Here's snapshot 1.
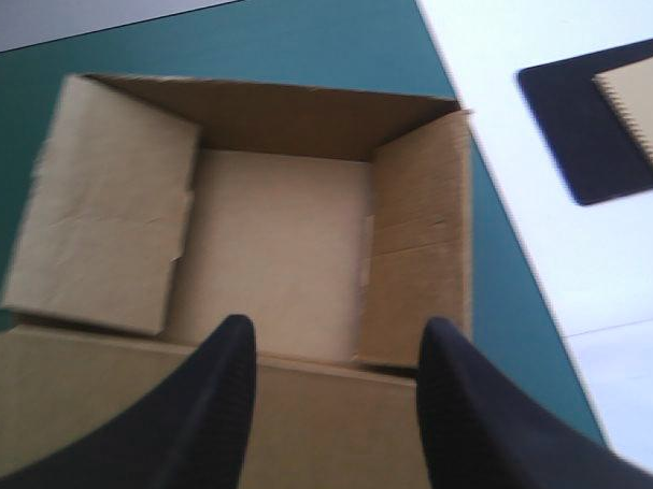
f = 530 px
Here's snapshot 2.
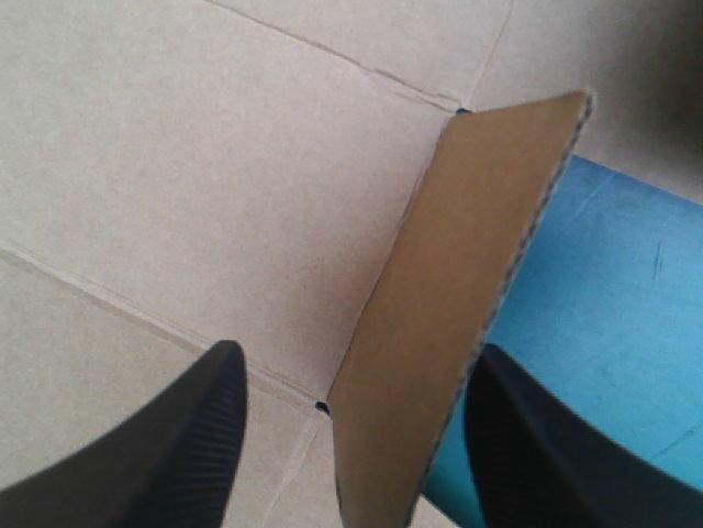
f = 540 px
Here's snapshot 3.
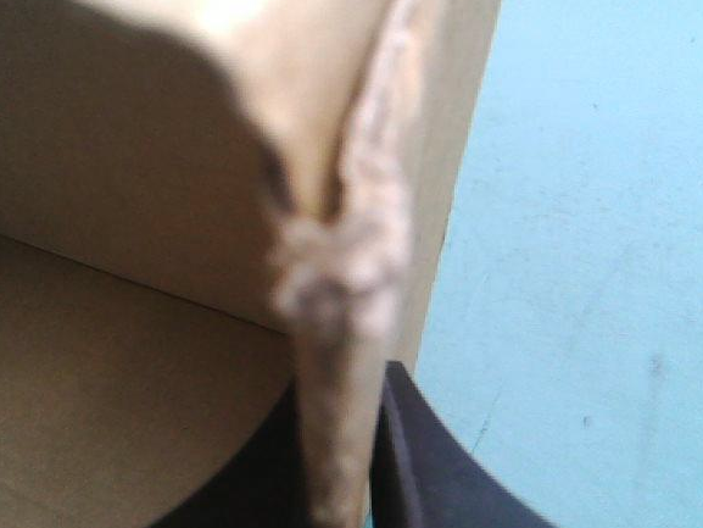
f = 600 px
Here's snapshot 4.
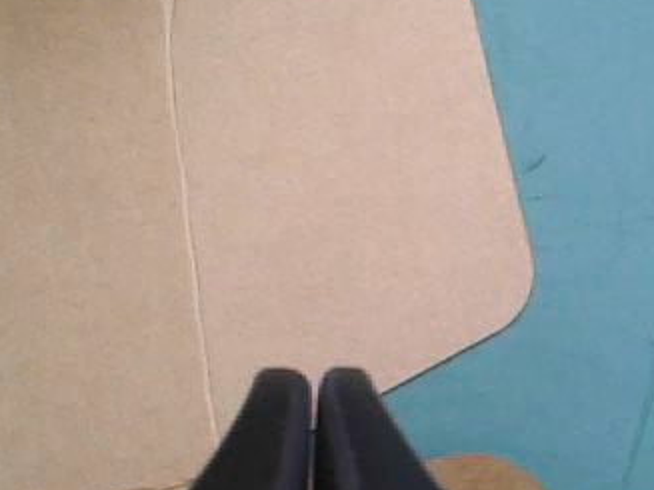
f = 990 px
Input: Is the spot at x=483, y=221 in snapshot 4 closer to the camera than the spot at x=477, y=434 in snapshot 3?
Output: Nope.
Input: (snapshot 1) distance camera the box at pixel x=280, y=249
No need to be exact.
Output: 0.45 m.
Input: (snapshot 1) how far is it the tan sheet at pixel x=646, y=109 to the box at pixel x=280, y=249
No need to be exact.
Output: 0.35 m.
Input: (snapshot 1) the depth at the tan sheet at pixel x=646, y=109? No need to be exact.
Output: 0.47 m.
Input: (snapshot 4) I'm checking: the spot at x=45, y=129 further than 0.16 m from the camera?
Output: Yep.
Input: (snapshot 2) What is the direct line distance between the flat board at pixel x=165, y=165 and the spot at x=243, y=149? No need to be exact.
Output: 0.03 m.
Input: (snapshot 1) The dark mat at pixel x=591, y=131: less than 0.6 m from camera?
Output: Yep.
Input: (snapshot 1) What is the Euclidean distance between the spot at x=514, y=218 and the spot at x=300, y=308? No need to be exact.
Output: 0.20 m.
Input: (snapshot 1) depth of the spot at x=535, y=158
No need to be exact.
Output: 0.46 m.
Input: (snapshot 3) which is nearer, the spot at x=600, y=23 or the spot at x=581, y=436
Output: The spot at x=581, y=436.
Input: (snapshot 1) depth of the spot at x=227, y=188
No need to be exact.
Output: 0.47 m.
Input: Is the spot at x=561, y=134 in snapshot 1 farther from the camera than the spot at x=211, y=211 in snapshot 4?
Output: Yep.
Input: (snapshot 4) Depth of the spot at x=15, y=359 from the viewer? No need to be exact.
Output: 0.29 m.
